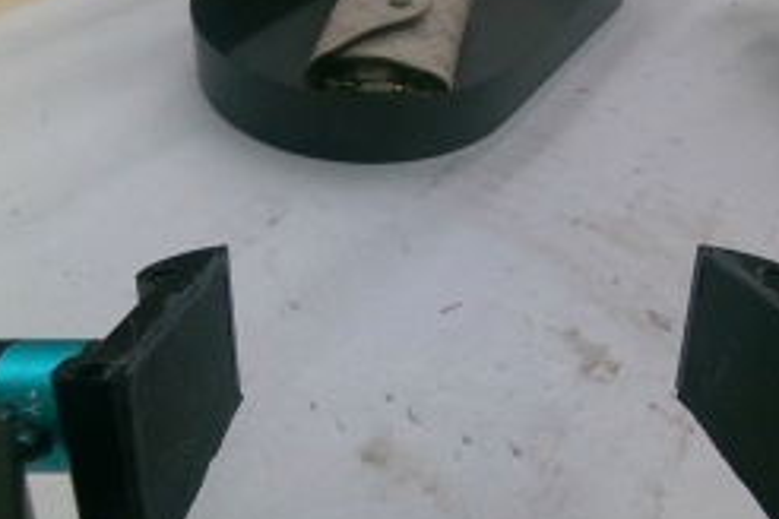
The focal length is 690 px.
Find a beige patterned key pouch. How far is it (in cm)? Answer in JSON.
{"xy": [387, 49], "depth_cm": 28.6}
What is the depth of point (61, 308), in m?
0.21
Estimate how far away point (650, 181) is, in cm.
28.4
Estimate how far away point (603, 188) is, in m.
0.28
